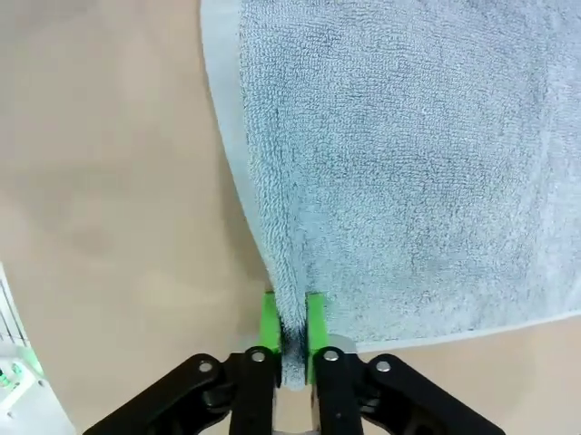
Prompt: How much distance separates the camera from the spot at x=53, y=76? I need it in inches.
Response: ~4.6 inches

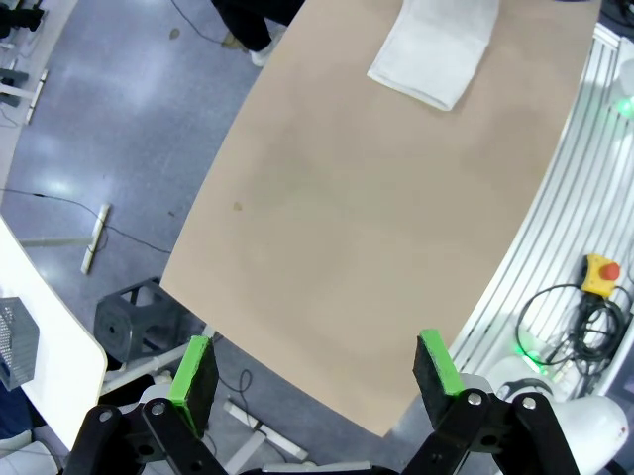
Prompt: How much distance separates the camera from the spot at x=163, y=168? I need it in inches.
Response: ~71.3 inches

